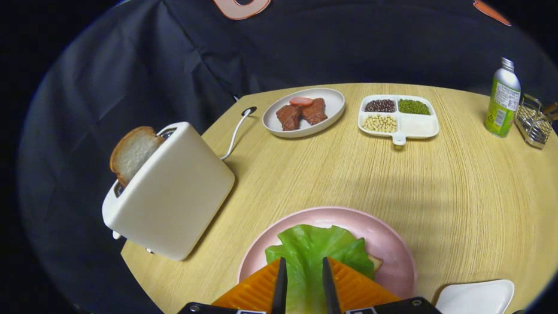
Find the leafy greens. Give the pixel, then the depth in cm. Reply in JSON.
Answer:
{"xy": [309, 244], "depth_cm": 18.7}

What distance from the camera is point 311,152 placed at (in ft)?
1.206

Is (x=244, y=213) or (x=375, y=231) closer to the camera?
(x=375, y=231)

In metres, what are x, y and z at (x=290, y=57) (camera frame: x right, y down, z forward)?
(0.031, -0.476, 0.718)

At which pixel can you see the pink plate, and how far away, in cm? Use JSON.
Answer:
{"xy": [393, 256], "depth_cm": 15.7}

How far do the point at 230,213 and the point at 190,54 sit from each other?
3.190 feet

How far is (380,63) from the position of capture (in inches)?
20.60

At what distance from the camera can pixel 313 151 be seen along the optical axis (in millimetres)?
367

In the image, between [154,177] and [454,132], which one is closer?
[154,177]

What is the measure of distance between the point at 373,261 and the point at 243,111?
62.6 cm

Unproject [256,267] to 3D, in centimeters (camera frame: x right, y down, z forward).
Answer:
(-3.3, 15.6, 20.9)

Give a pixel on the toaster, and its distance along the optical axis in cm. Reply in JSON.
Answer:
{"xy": [171, 196], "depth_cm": 25.4}

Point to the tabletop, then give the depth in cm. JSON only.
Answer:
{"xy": [452, 196], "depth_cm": 18.6}

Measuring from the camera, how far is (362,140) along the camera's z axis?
0.339 meters

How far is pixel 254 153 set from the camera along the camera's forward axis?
1.438ft

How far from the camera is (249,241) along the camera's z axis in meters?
0.268

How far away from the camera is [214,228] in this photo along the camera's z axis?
0.313 meters

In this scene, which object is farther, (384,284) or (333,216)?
(333,216)

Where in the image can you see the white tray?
[476, 304]

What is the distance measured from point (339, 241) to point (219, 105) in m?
1.012

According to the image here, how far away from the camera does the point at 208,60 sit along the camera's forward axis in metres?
0.879

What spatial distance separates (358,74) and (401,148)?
0.461 m
